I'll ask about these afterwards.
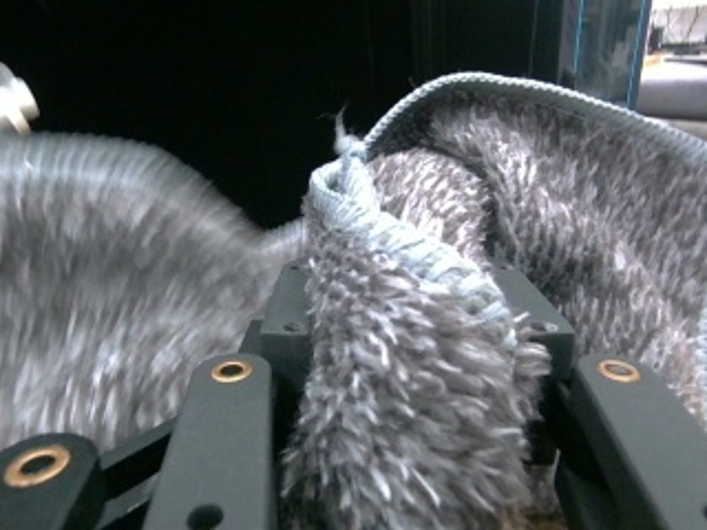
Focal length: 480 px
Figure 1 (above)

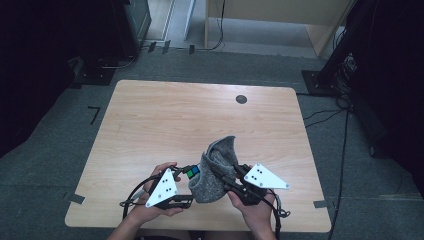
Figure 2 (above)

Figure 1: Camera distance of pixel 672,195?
around 4.3 in
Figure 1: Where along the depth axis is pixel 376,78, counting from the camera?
around 52.4 in
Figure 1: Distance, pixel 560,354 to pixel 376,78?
around 53.7 in
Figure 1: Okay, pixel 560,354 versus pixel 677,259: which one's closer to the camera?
pixel 560,354
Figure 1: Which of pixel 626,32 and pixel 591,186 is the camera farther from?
pixel 626,32
